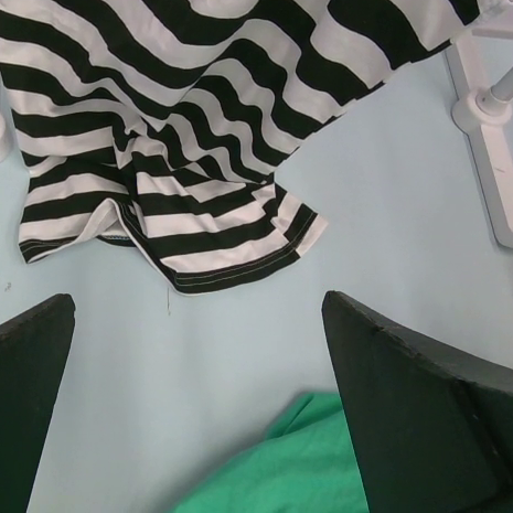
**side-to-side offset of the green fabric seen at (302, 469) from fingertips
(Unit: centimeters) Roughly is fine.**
right by 7

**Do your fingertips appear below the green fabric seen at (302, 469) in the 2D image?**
no

